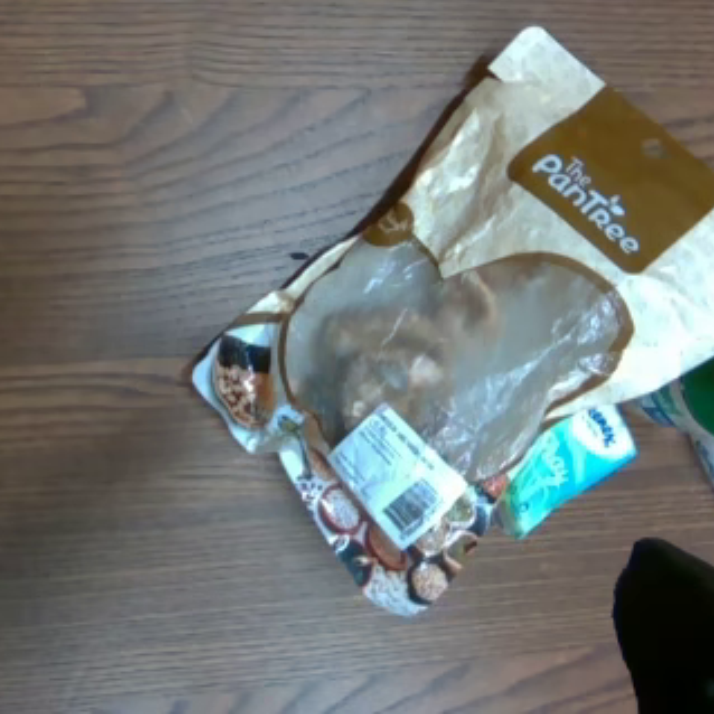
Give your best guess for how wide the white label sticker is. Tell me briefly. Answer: The white label sticker: about 4.9 centimeters.
